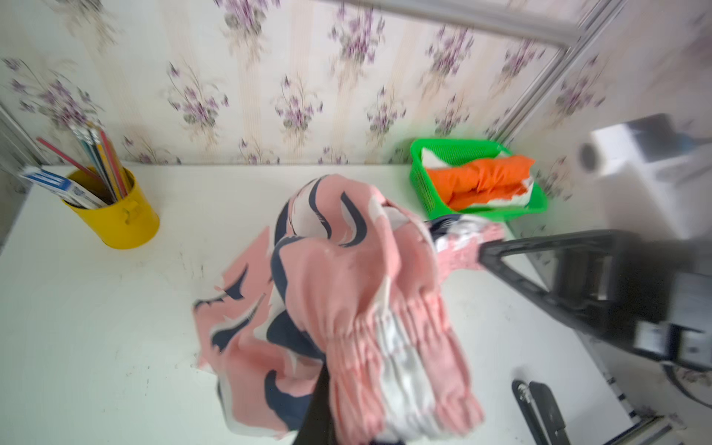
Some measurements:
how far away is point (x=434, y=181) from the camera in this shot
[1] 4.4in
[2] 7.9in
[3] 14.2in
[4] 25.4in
[4]
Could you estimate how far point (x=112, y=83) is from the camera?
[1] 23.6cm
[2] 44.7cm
[2]
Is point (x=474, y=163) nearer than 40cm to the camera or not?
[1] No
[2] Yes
[1]
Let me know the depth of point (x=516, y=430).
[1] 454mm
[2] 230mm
[1]
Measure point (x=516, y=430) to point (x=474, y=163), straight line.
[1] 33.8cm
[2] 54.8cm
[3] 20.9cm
[2]
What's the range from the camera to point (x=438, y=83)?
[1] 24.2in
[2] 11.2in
[1]
